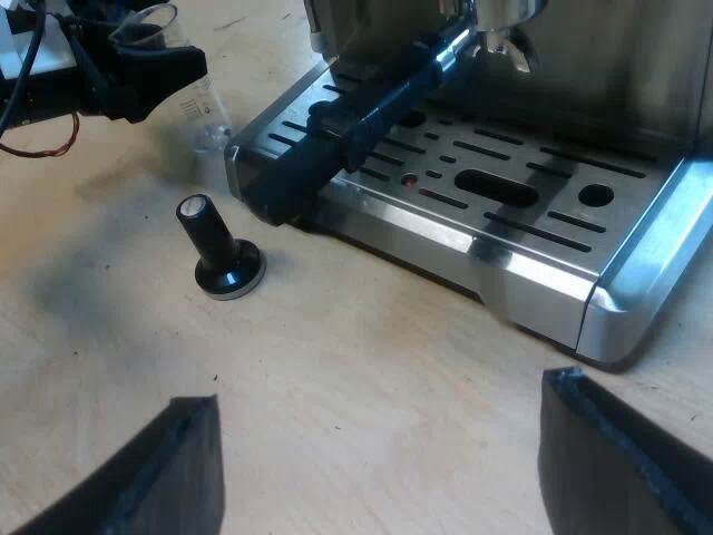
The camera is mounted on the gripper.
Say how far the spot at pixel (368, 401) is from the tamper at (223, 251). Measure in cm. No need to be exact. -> 15
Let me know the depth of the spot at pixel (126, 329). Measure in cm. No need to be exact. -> 49
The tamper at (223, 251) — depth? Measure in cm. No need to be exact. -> 47
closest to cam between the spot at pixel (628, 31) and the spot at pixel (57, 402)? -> spot at pixel (628, 31)
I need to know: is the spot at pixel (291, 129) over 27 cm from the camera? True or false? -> True.
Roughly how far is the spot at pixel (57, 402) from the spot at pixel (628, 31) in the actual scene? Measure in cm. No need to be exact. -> 42
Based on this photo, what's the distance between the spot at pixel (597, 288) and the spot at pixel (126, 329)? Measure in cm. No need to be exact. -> 32
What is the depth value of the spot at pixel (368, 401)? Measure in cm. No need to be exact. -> 41
